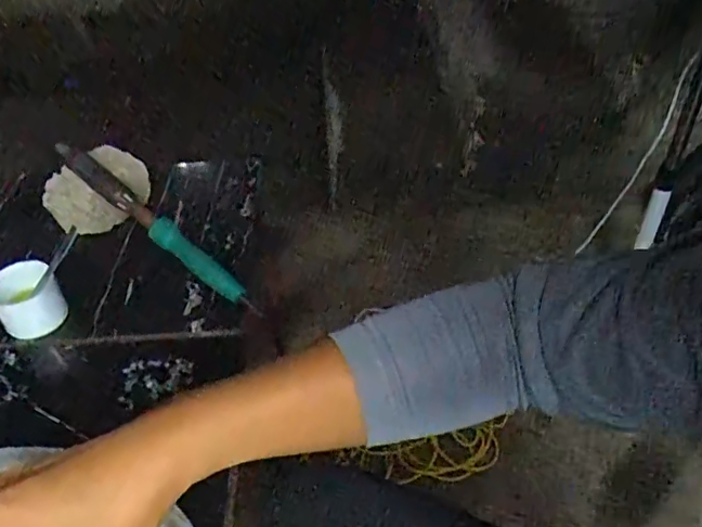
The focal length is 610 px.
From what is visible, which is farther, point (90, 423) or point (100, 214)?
point (100, 214)

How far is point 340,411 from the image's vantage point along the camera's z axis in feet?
1.220

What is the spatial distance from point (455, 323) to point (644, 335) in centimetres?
10.2

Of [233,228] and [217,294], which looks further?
[233,228]

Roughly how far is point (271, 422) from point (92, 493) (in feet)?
0.325

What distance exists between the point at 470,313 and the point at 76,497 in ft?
0.752

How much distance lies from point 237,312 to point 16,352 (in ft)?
0.731

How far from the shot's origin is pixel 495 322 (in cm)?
35.5

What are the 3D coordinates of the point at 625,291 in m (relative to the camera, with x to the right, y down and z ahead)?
(0.146, 0.015, 0.323)

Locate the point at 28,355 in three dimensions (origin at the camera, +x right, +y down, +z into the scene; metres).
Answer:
(-0.323, 0.092, 0.608)

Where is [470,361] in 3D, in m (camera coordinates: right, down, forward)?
(0.072, 0.059, 0.364)

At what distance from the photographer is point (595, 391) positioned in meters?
0.356

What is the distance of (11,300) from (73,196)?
0.170 meters

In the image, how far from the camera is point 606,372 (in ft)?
1.142

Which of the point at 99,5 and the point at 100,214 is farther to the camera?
the point at 100,214

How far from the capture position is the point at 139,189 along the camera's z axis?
2.500 feet

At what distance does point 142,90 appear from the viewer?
0.700 meters

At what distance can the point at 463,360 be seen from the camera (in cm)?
36.5

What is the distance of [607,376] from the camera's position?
34.9 centimetres

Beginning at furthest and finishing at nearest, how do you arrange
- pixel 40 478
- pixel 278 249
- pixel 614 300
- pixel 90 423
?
pixel 278 249 → pixel 90 423 → pixel 614 300 → pixel 40 478

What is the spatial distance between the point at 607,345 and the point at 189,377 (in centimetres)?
39.9

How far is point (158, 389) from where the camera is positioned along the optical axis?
578 mm

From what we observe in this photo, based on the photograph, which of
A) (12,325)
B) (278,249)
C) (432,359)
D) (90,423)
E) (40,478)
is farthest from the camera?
(278,249)
